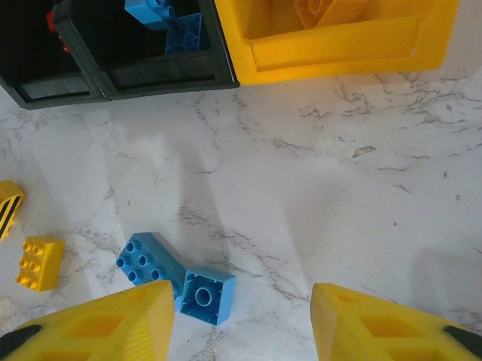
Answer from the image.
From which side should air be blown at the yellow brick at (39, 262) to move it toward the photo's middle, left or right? left
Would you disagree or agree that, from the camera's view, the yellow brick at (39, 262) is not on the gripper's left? disagree
